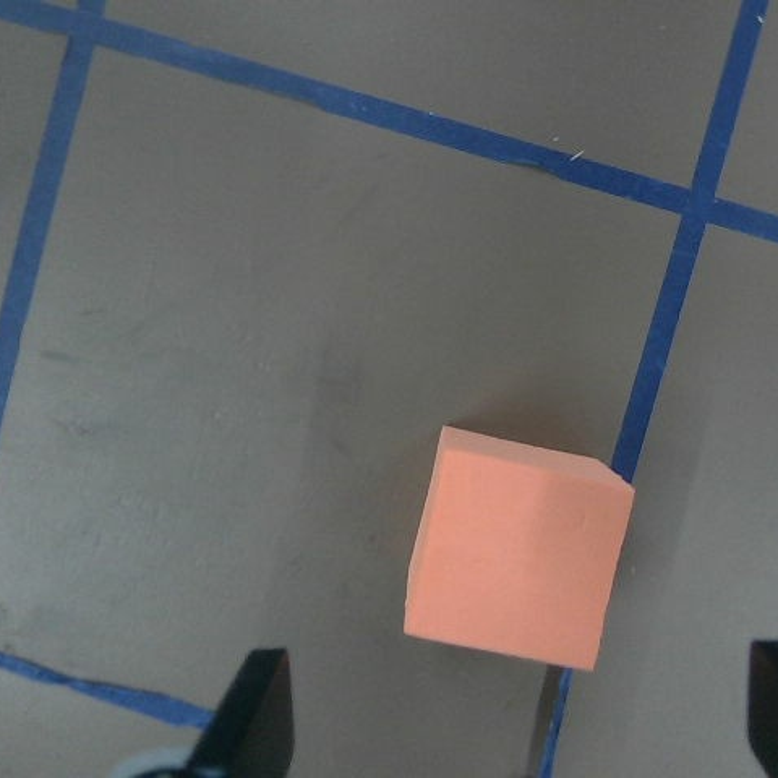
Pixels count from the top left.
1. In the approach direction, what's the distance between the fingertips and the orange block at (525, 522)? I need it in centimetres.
About 7.3 centimetres.
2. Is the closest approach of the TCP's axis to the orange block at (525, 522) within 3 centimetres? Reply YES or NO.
YES
